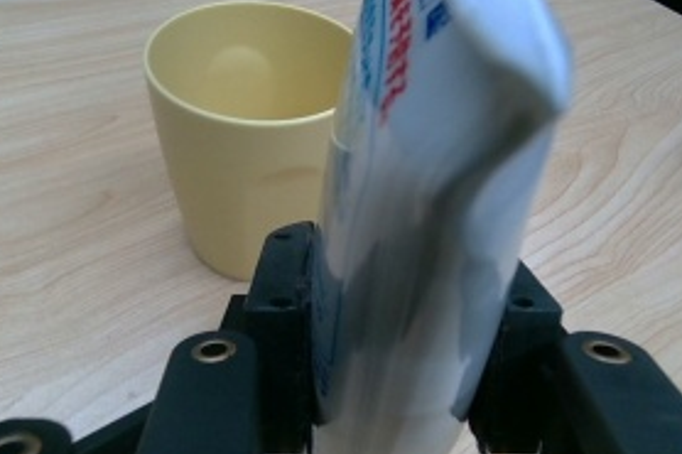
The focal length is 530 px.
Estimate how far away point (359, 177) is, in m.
0.07
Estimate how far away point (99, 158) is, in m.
0.30
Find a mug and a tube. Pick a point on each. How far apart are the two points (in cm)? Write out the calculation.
Mug: pixel (236, 126), depth ≈ 17.6 cm
Tube: pixel (445, 150), depth ≈ 5.6 cm
Offset across the image ≈ 5.0 cm
Depth offset = 17.6 - 5.6 = 12.0 cm
Straight-line distance = √(offset across the image² + depth offset²) = √(5.0² + 12.0²) = 13.0 cm
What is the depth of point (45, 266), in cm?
24.9
